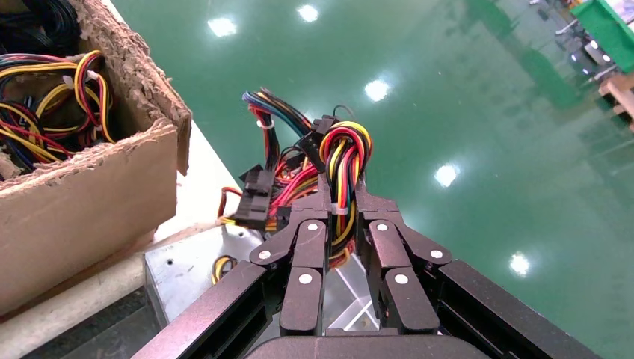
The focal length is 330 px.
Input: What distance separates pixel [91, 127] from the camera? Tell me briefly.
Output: Depth: 24.2cm.
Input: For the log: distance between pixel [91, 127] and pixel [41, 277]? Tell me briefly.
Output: Roughly 11.8cm.
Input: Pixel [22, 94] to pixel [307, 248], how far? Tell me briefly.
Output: Somewhere around 22.9cm.
